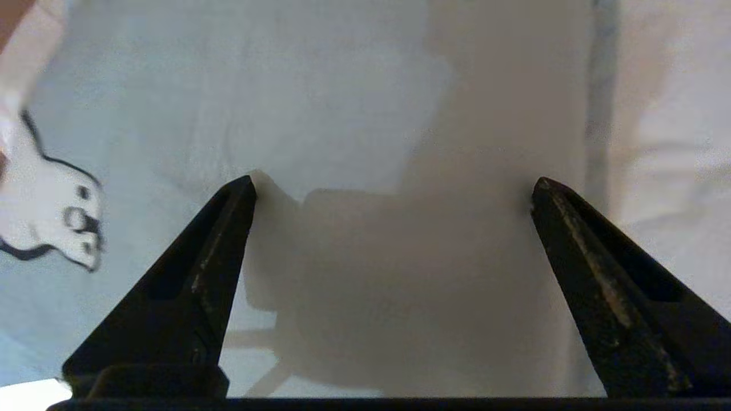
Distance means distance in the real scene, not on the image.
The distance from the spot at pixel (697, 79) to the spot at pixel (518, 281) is 0.17 meters.
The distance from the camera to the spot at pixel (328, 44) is 0.29 meters.
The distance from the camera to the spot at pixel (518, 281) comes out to 0.23 meters.
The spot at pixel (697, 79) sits 0.23 meters from the camera.
